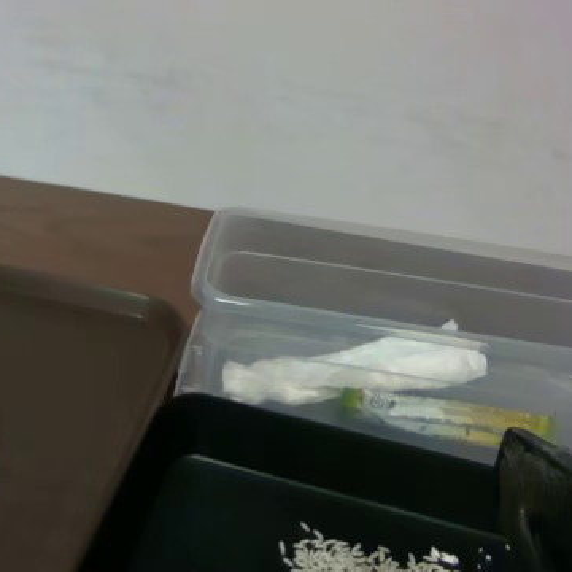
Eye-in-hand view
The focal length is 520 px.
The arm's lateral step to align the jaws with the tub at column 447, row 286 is 15.5 cm to the right.
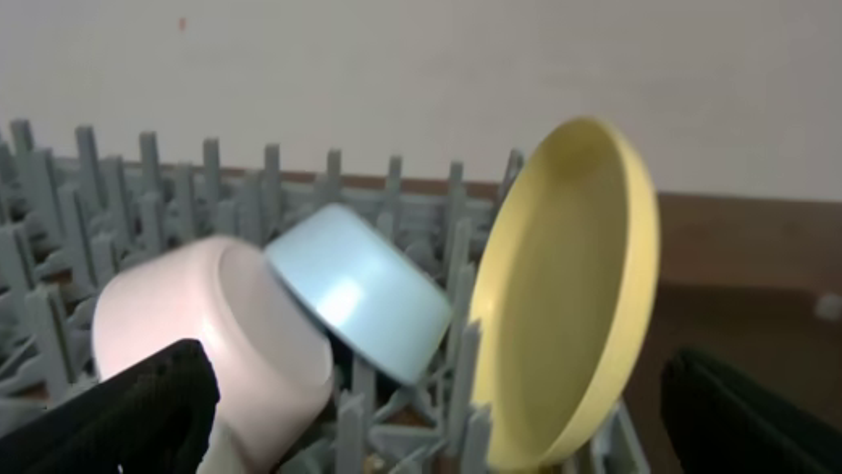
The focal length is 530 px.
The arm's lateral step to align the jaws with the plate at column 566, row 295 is 7.1 cm to the right.
